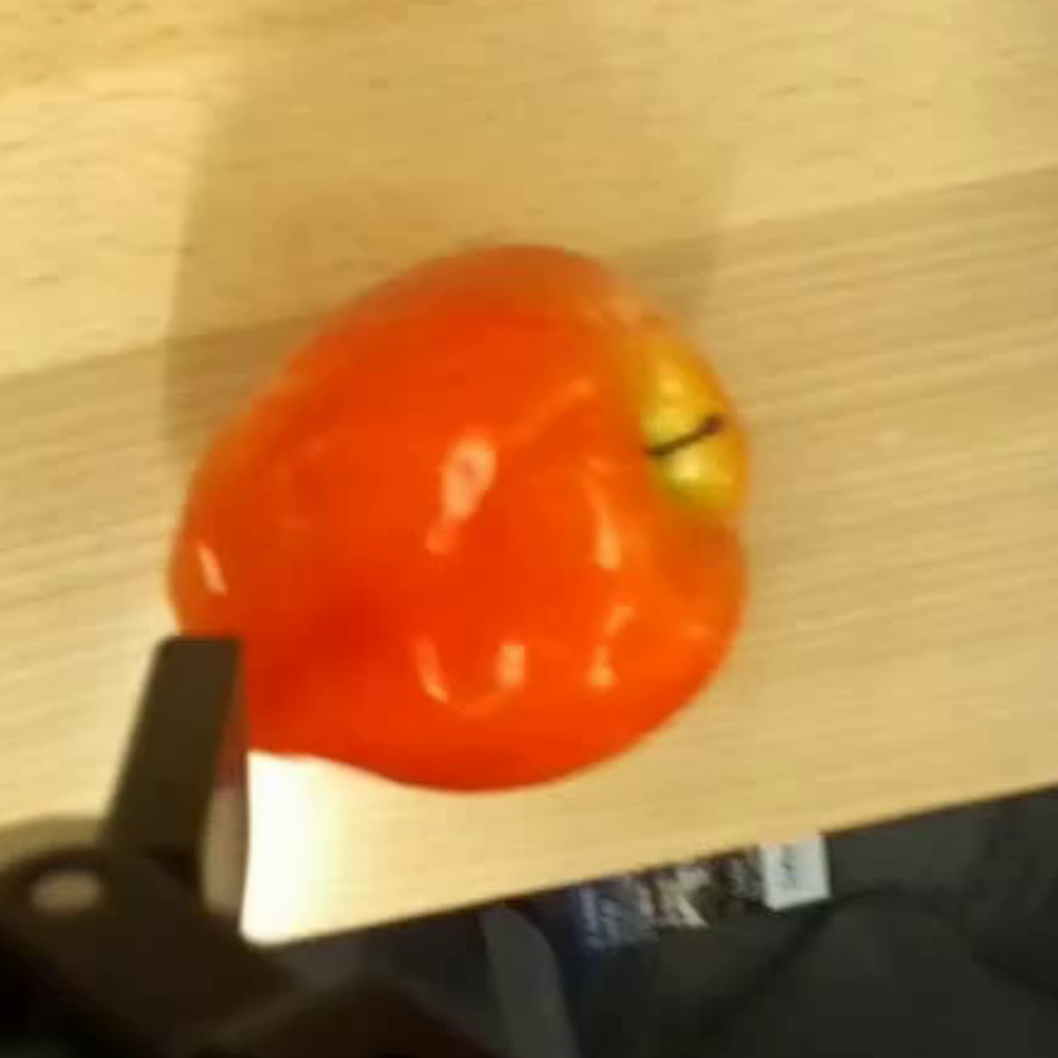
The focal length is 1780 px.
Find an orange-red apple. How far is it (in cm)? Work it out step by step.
Pixel: (471, 515)
Edges: (180, 519), (738, 519)
Size in pixels = 738 - 180 = 558 px
Actual size ≈ 7.8 cm
Distance from the camera = focal length · actual size / size in pixels = 1780 · 7.8 / 558 = 24.9 cm
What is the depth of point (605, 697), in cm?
24.0
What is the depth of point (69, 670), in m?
0.31
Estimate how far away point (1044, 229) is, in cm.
28.9
